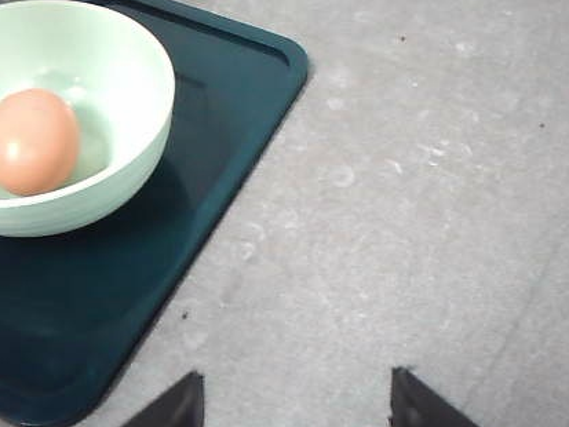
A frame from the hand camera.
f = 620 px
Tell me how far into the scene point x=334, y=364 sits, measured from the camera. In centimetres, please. 28.0 cm
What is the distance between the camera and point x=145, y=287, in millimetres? 296 mm
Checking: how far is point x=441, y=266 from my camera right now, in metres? 0.313 m
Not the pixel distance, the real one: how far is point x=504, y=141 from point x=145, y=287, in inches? 8.7 in
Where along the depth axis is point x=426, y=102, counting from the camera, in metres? 0.383 m
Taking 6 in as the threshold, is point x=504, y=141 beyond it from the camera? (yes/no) yes
